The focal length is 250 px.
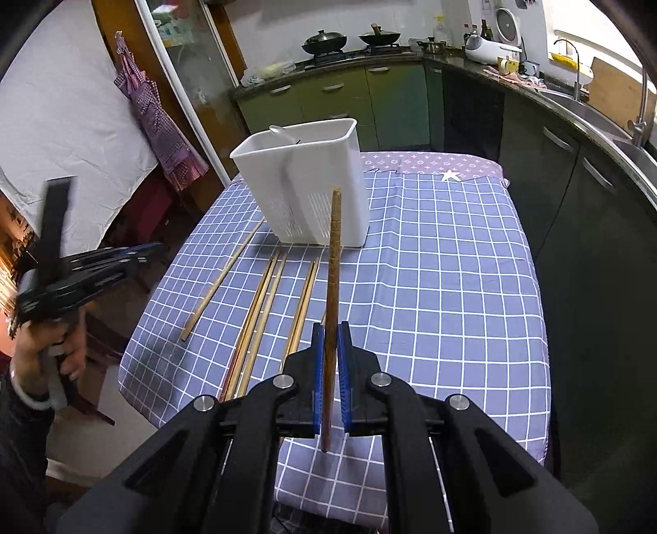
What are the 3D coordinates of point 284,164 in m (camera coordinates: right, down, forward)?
(-0.044, -0.113, 0.250)

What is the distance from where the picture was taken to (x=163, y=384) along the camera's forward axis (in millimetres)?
274

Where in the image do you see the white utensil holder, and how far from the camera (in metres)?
(312,176), 0.254 metres

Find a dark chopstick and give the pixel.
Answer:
(334, 255)

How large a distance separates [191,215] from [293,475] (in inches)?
67.32

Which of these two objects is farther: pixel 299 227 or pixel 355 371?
pixel 299 227

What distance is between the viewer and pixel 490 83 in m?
0.616

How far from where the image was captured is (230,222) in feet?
1.499

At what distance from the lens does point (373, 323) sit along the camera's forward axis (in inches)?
10.52

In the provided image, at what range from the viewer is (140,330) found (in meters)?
0.346

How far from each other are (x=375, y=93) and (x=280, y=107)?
63.7 centimetres

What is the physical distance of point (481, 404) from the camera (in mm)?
184

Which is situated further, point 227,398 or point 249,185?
point 249,185

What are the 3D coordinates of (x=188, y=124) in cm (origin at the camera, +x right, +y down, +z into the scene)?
(-70.0, -74.4, 98.3)

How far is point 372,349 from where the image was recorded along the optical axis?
0.818 ft

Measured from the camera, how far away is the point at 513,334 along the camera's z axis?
0.698ft

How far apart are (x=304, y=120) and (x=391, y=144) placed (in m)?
0.657

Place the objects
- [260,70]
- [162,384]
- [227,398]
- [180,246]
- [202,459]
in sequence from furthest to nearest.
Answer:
[180,246] → [260,70] → [162,384] → [227,398] → [202,459]

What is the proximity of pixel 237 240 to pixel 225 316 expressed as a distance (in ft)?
0.478
